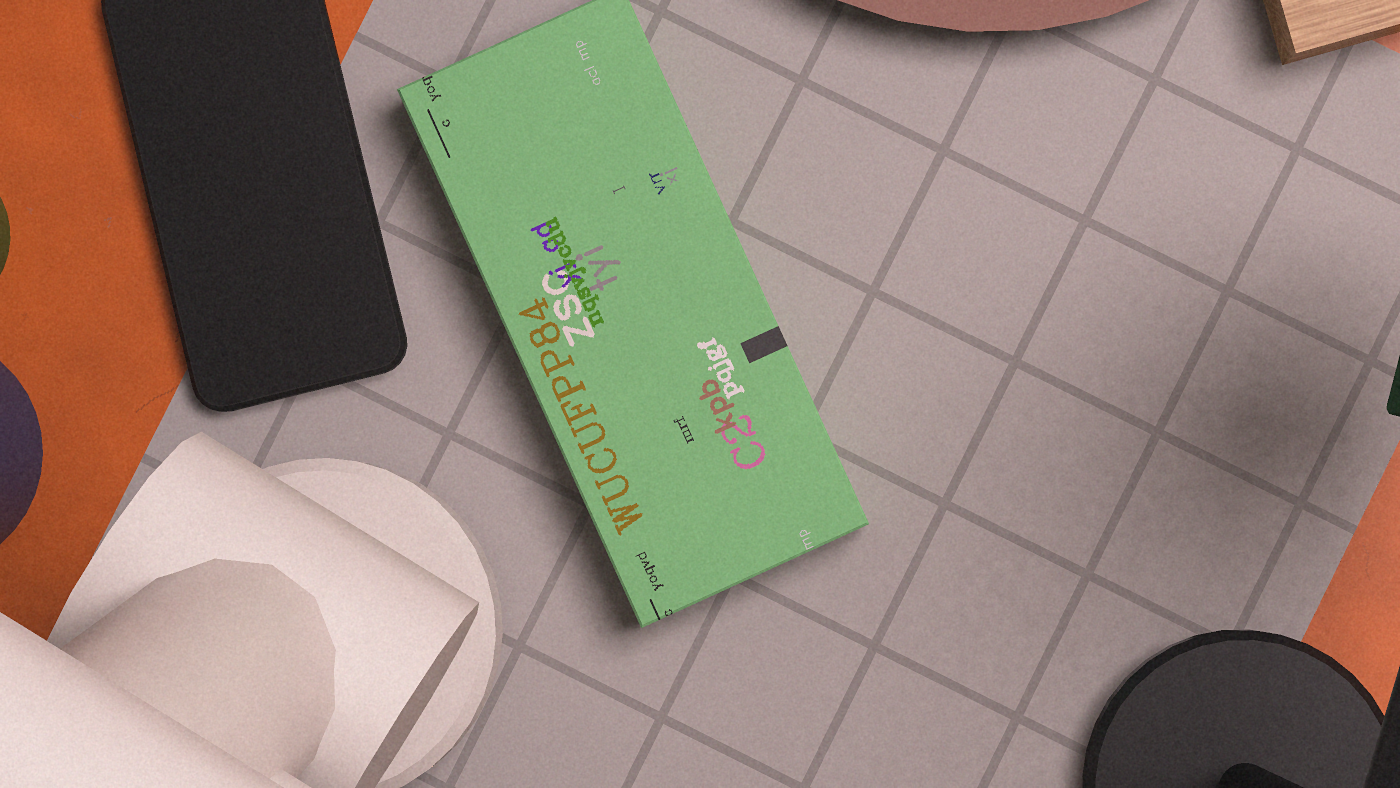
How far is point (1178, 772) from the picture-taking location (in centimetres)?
97.7

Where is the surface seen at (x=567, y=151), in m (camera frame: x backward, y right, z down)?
(-0.979, -0.042, -0.077)

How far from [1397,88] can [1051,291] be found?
0.428 ft

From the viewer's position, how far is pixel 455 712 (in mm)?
960

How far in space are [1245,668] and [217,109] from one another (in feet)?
1.23

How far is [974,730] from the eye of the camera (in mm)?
992

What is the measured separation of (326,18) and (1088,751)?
0.34 meters

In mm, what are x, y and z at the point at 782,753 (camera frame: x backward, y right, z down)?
(-993, 27, 116)

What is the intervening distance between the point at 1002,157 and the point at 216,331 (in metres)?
0.26

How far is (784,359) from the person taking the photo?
38.38 inches

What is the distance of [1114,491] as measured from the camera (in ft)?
3.26

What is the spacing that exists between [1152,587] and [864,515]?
0.10m

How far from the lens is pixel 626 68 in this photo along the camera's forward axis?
980mm

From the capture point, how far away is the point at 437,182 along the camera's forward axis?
1003mm

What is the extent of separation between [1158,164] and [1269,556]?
0.13 meters

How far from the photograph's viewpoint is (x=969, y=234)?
3.278ft

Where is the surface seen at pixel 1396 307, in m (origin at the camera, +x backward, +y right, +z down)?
(-0.996, 0.226, -0.028)

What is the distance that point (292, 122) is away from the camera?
1.00 m
